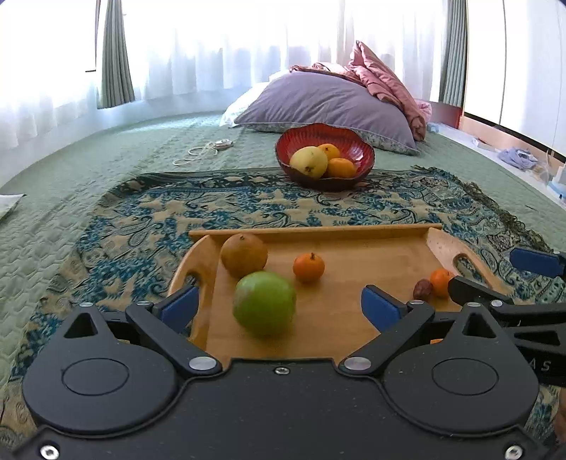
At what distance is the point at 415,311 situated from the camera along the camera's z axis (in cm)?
8.5

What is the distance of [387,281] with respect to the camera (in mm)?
286

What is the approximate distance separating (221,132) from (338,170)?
2.038 feet

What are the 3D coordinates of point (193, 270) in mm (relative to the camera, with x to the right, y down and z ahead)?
(-94, 51, 269)

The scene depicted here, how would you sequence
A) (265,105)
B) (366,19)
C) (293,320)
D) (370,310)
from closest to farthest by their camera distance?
(370,310) → (293,320) → (265,105) → (366,19)

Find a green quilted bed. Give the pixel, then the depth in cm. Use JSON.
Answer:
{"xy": [88, 159], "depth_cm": 78.5}

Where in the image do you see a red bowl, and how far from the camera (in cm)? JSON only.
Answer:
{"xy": [361, 156], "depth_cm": 56.0}

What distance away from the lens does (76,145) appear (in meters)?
1.018

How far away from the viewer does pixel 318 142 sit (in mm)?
601

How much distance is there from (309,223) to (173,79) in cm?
148.5

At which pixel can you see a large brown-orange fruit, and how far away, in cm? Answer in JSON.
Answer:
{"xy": [244, 255], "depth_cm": 27.2}

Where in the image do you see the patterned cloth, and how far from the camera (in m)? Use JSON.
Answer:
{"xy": [149, 226], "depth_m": 0.382}

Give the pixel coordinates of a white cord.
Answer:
[202, 152]

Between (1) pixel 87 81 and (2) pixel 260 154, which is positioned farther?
(1) pixel 87 81

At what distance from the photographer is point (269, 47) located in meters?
1.303

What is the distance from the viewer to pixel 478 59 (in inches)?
40.34

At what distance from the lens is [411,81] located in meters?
1.381

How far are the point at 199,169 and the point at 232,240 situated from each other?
0.395m

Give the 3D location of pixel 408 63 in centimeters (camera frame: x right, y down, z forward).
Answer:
(80.8, -101.2, 131.8)

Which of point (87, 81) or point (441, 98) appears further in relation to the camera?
point (441, 98)

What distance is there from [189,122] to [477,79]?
67.52 inches

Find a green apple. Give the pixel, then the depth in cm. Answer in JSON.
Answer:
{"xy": [264, 303], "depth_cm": 20.4}

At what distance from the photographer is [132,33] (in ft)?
3.686
